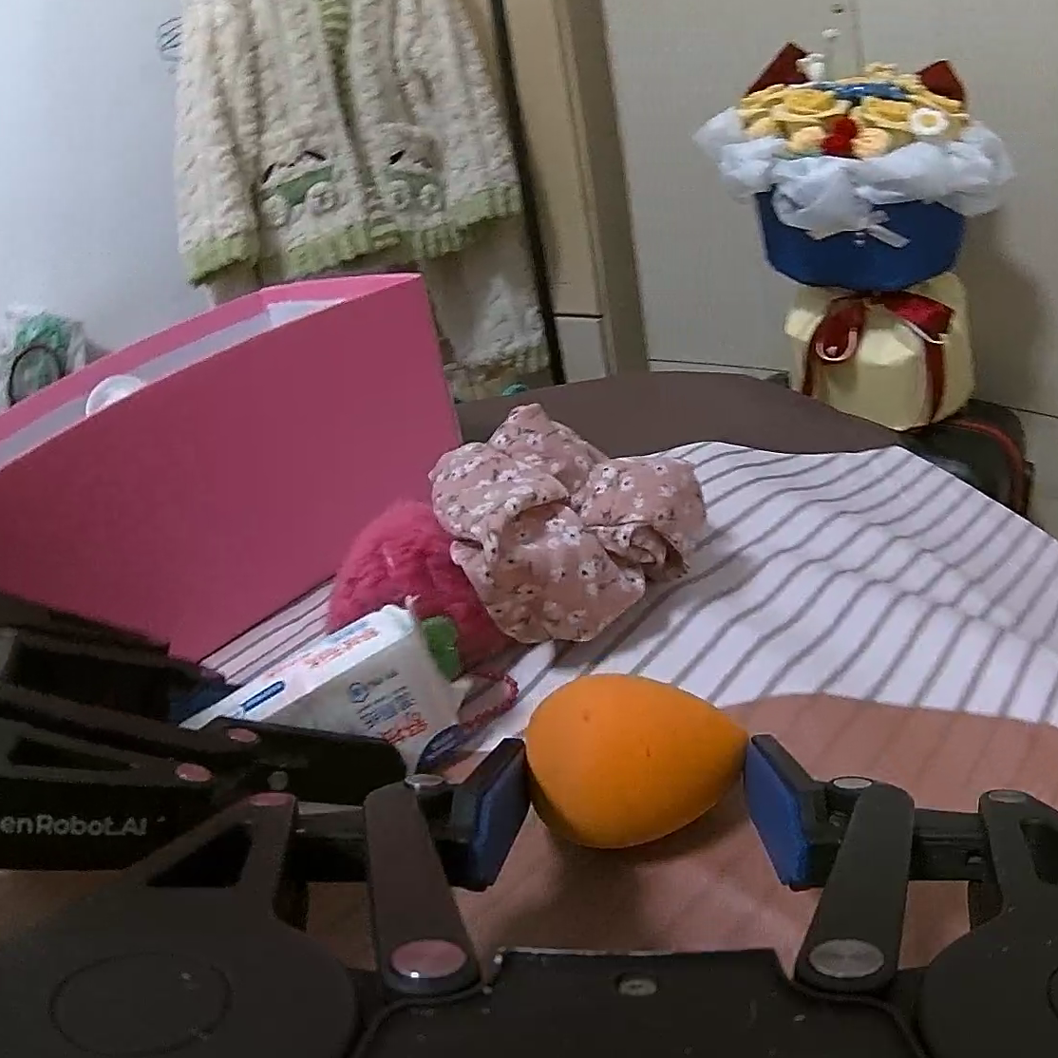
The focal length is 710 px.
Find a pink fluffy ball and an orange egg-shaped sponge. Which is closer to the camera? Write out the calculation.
Pink fluffy ball: pixel (396, 560), depth ~ 20.1 cm
Orange egg-shaped sponge: pixel (628, 757), depth ~ 13.0 cm
Compare the depths: 13.0 < 20.1
Closer to the camera: orange egg-shaped sponge
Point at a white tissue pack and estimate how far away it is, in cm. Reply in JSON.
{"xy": [375, 680], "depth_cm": 17.1}
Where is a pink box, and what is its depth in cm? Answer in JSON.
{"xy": [179, 513], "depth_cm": 22.4}
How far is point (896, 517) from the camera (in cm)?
30.8
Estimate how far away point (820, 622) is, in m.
0.226
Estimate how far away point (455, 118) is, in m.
0.913
